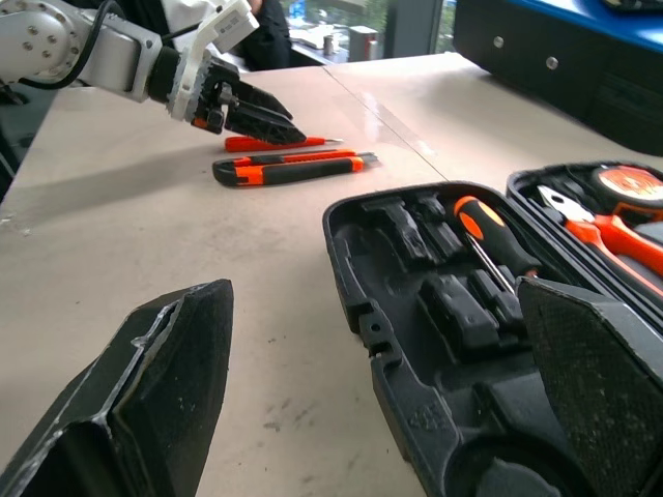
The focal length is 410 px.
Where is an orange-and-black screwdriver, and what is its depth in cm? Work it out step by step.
Pixel: (480, 220)
Endpoints: (484, 249), (508, 227)
Span in the image = sqrt((508 - 484)**2 + (249 - 227)**2) = 33 px
Physical span ~ 2.2 cm
Distance = focal length * physical span / span in the image = 410 * 2.2 / 33 = 27.3 cm
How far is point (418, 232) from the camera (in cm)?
27.4
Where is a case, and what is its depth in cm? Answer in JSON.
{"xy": [459, 388], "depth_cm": 19.8}
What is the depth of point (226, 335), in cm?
9.5
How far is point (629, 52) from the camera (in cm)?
36.1
